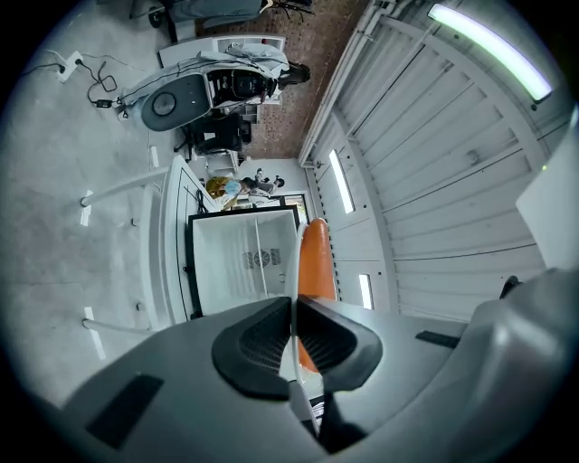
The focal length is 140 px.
distance camera the carrot at pixel (317, 262)
Use metres.
0.13 m
Point (212, 166) is less than 1.6 m from camera, true?
No
point (368, 232) or point (300, 122) nearer to camera
Point (368, 232)
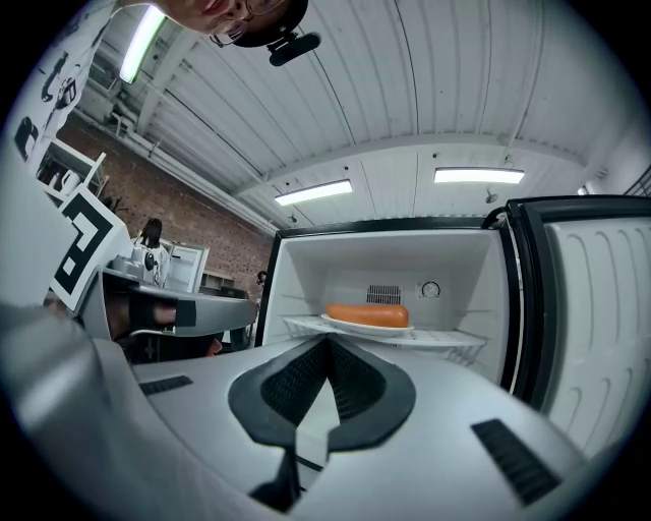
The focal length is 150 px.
distance camera point (408, 145)
Use metres.
1.29 m
The sausage at pixel (366, 316) is less than 0.1 m from camera, true?
No
point (339, 232) or point (404, 341) nearer to camera
Point (404, 341)
